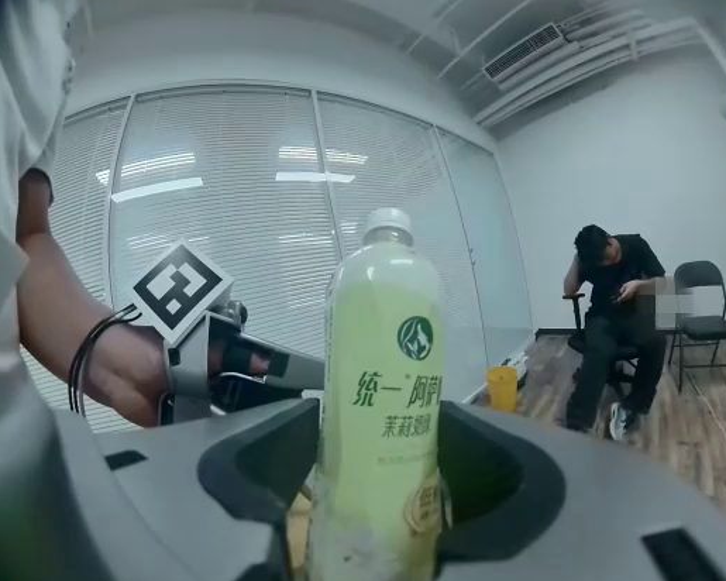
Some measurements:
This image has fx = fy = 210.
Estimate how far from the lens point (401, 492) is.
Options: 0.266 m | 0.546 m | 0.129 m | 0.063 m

0.063 m

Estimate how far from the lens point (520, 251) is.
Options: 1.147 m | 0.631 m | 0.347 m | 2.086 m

2.086 m

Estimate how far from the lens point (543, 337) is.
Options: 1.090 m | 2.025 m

2.025 m

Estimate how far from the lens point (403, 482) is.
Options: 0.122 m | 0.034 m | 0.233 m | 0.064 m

0.064 m

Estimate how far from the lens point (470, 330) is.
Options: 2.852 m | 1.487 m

1.487 m

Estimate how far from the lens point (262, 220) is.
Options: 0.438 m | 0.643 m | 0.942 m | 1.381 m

0.942 m

